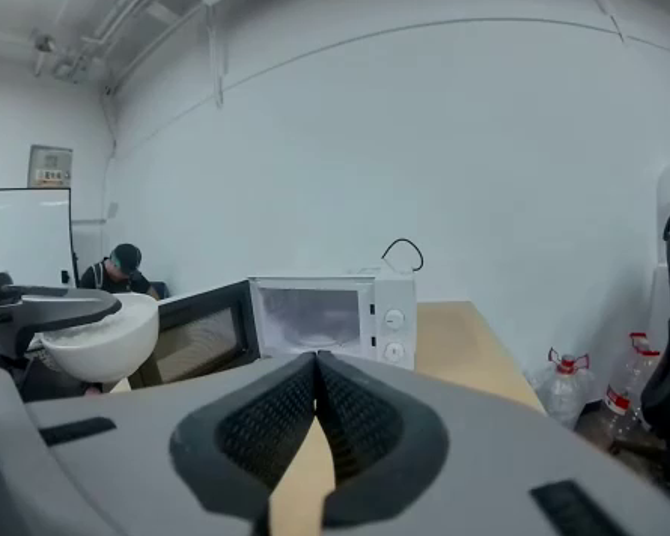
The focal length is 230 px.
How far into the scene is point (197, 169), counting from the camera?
124.9 cm

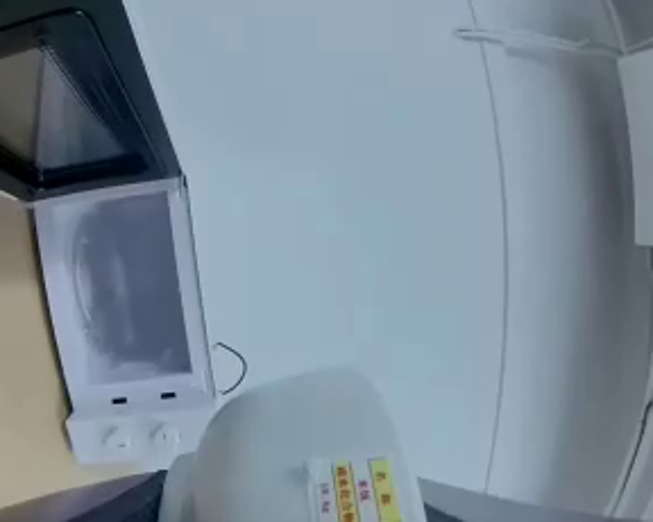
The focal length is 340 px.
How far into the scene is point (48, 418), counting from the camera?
33.7 cm

